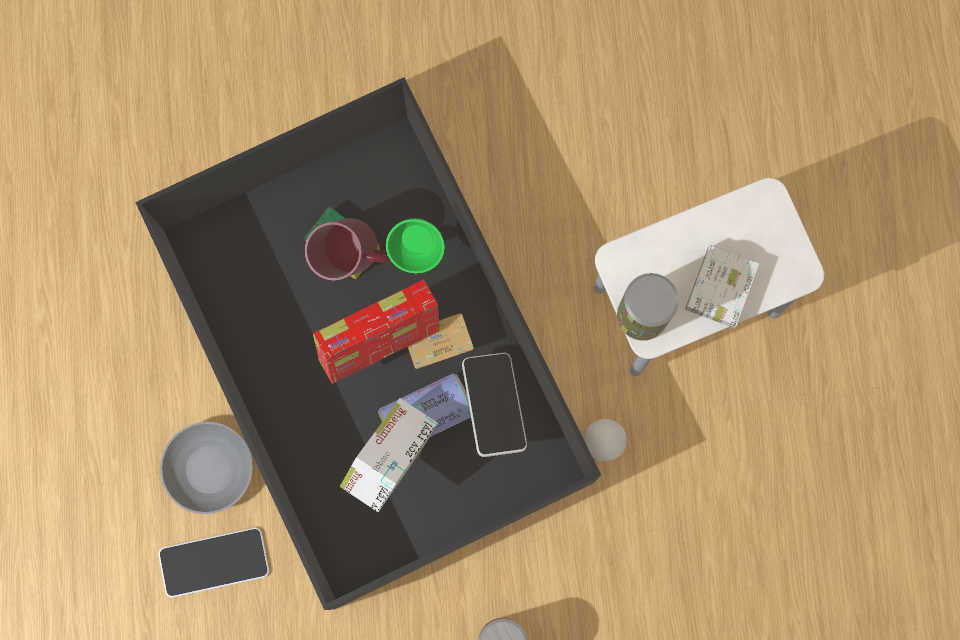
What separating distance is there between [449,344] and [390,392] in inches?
4.69

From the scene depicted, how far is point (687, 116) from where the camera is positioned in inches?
98.26

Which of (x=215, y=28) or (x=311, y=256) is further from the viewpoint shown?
(x=215, y=28)

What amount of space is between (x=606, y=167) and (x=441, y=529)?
572mm

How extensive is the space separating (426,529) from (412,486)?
0.063 meters

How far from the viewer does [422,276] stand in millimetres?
2455

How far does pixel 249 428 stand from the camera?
2.315 metres

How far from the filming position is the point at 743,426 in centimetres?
242.3

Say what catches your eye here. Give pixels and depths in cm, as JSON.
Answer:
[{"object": "box", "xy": [722, 286], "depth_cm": 217.6}]

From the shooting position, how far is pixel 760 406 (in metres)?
2.428

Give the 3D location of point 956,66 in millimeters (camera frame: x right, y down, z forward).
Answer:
(697, -371, 2508)

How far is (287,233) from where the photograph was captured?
8.087 feet

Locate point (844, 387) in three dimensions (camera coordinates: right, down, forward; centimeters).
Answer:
(51.7, 9.6, 243.2)

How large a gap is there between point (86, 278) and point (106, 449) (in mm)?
248

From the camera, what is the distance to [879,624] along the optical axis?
7.806 ft

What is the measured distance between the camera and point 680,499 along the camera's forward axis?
240.7 centimetres
